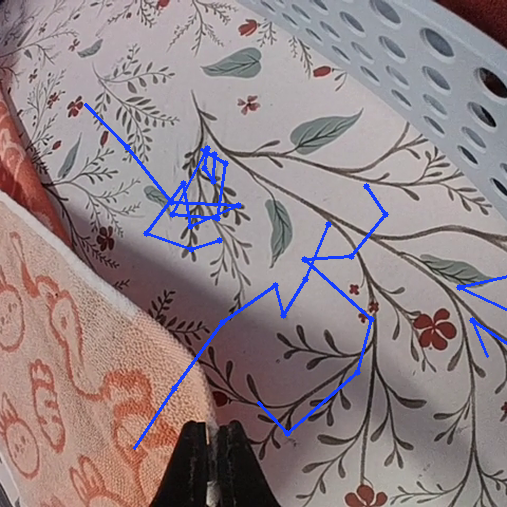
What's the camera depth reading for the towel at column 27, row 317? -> Roughly 0.216 meters from the viewpoint.
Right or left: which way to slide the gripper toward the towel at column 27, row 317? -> Left for the towel at column 27, row 317.
